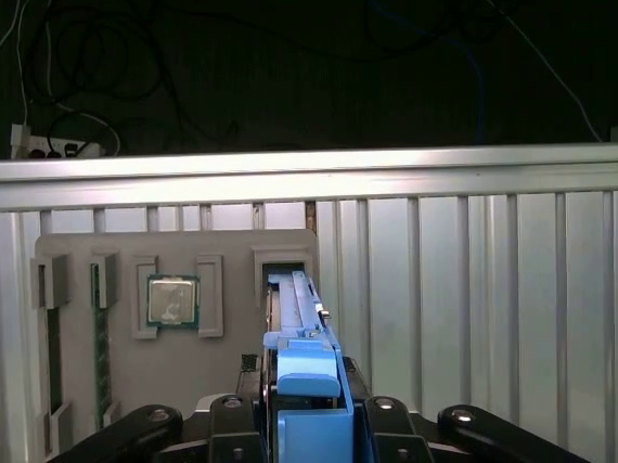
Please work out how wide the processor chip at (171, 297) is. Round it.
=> Just about 3 cm.
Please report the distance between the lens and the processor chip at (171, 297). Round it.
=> Approximately 31 cm.
